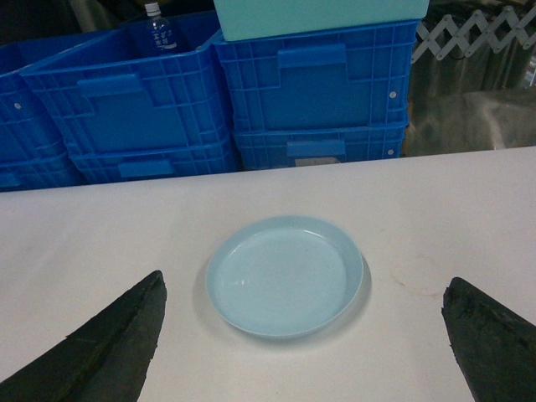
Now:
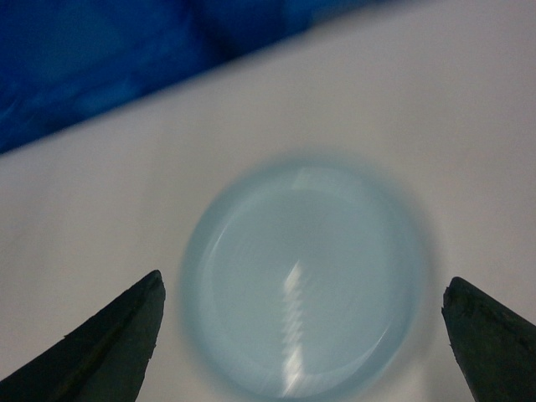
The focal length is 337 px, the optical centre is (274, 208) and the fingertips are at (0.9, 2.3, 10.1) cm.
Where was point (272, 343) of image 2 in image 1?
[266, 312]
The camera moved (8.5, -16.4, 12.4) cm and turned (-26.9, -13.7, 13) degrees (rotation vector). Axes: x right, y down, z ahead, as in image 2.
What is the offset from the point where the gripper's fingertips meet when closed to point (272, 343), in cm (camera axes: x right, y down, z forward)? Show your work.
Same point in image 1: (266, 312)
Lens distortion: small
Corrected for the turn = (266, 312) rotated by (26.9, 13.7, -13) degrees = (353, 141)
Disparity in y = 141 - 343 = -202 px
Pixels from centre = 141 - 208 = -67 px
Depth = (focal length × move down - pixels from centre × move ahead) / disparity = (337 × (-16.4) - (-67) × 12.4) / (-202) = (-5526.8 - (-830.8)) / (-202) = -4696 / (-202) = 23.2 cm
Right of the camera = (x - centre x) × depth / focal length = (272 - 274) × 23.2 / 337 = -0.1 cm
Down from the camera = (y - centre y) × depth / focal length = (343 - 208) × 23.2 / 337 = 9.3 cm
From the fingertips = (right, down, depth) - fingertips = (-0.1, 9.3, 23.2) - (0.9, 2.3, 10.1) = (-1.0, 7.0, 13.1) cm
Between the fingers? no
